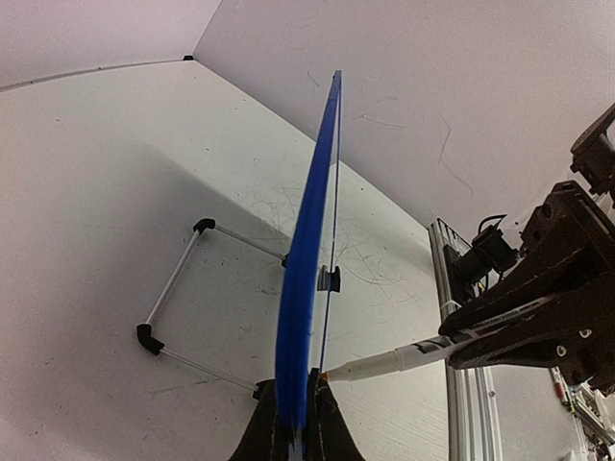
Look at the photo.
(1) Please tell me the depth of the surface at (518, 125) as seen from the camera. Reply in plain English.
Solution: The range from the camera to the surface at (518, 125) is 62 cm.
(2) distance from camera to the surface at (65, 68)? Reply in plain English.
Solution: The estimated depth of the surface at (65, 68) from the camera is 40 cm.
(3) How far apart are the surface at (407, 331) and the surface at (275, 212) in real space, point to point? Reply in plain English.
Solution: The vector from the surface at (407, 331) to the surface at (275, 212) has a length of 24 cm.
(4) Let me know the depth of the surface at (387, 180). Reply in plain English.
Solution: The range from the camera to the surface at (387, 180) is 76 cm.
(5) The surface at (469, 72) and the surface at (407, 331): which is further from the camera? Reply in plain English.
Solution: Between the surface at (469, 72) and the surface at (407, 331), the object deeper in the scene is the surface at (469, 72).
